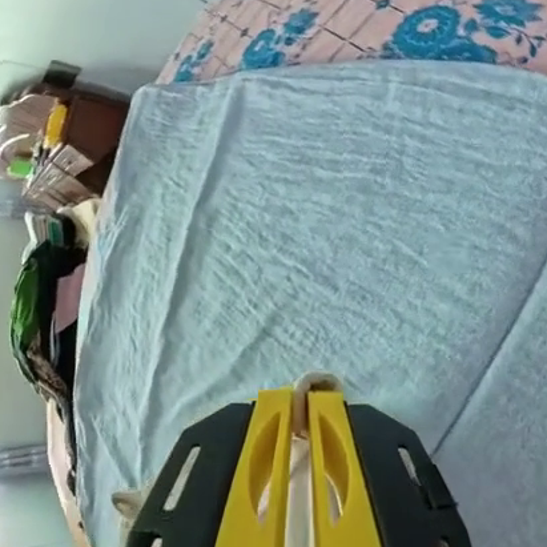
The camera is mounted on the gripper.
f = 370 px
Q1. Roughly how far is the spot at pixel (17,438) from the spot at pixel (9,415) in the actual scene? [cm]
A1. 30.7

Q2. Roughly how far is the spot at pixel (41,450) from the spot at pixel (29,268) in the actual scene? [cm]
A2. 335.5

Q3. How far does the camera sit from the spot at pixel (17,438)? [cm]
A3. 342.6

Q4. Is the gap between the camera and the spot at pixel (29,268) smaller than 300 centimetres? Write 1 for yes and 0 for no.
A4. 1

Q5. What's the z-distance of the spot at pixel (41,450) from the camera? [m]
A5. 3.574

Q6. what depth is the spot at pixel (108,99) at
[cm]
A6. 126.9

